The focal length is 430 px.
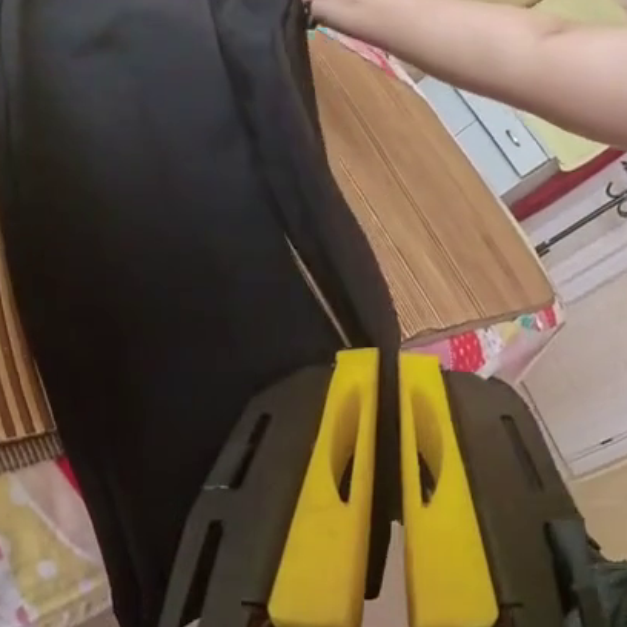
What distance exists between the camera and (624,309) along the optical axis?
107.51 inches

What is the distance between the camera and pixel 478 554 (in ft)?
0.206

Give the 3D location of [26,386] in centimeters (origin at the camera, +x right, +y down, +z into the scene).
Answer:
(-16.2, 3.5, 21.5)

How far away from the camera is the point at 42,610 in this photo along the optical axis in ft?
0.571

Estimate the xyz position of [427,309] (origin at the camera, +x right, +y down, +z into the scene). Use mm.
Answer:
(170, -8, 631)

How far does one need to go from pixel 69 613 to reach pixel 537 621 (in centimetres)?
25.5

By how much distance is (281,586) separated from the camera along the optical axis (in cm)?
6.2

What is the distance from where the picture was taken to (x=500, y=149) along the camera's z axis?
8.500 feet

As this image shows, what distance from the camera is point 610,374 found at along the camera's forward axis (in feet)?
9.241

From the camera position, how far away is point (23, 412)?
0.206 metres

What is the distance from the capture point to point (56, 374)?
0.223 m

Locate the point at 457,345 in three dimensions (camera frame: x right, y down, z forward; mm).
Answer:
(225, 47, 655)

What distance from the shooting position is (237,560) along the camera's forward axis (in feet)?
0.219
